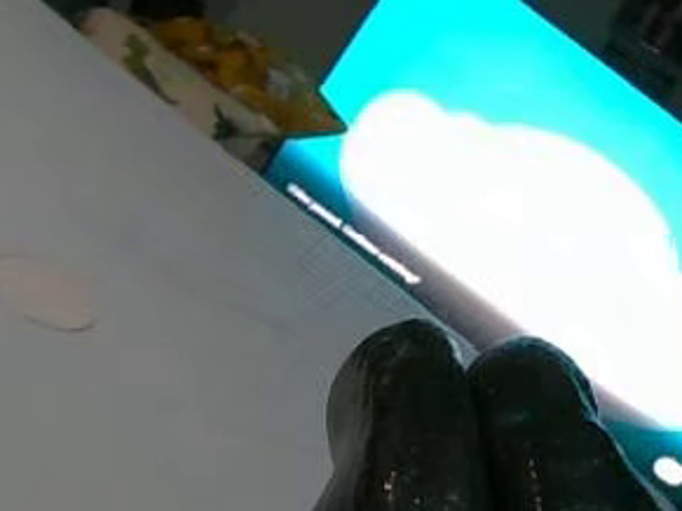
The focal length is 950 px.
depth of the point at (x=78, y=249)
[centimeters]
45.1 centimeters
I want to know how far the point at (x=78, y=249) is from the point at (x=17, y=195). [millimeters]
42 millimeters
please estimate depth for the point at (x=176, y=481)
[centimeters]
33.8 centimeters
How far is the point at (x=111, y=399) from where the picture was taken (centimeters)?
35.9 centimeters
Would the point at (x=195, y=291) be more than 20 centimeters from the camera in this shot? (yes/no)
yes
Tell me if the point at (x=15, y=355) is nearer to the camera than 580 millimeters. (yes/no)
yes
